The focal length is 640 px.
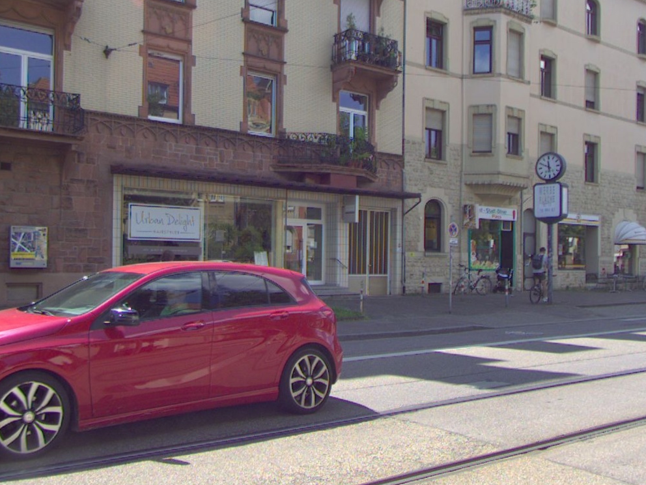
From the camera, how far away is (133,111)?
58.5 feet

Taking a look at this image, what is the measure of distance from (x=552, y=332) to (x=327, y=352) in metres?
8.91

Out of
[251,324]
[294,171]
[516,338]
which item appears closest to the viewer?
[251,324]

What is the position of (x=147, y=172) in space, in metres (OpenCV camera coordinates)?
(-5.06, -1.95, 18.04)

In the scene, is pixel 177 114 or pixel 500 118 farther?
pixel 500 118

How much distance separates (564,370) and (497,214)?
20492mm

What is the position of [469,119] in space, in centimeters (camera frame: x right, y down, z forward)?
(593, -483, 2713)

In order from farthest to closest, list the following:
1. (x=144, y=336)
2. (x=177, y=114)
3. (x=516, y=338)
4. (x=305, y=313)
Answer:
(x=177, y=114), (x=516, y=338), (x=305, y=313), (x=144, y=336)

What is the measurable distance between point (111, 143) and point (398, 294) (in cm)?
1080

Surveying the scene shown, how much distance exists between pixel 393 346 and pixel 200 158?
10.4m

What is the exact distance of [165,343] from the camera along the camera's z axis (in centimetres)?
521

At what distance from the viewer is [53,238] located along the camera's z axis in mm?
16316

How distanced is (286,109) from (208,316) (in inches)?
651

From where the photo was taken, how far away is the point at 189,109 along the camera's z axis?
1896cm

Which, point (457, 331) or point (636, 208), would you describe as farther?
point (636, 208)

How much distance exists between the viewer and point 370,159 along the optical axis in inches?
908

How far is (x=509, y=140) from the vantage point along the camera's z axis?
92.3ft

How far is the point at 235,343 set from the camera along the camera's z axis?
18.7 ft

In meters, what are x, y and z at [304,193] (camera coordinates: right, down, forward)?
(-0.66, -1.57, 21.77)

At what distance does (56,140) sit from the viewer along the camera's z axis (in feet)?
52.8

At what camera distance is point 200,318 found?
5.54 meters

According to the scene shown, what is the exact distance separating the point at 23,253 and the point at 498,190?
19538 millimetres

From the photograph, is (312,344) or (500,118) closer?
(312,344)
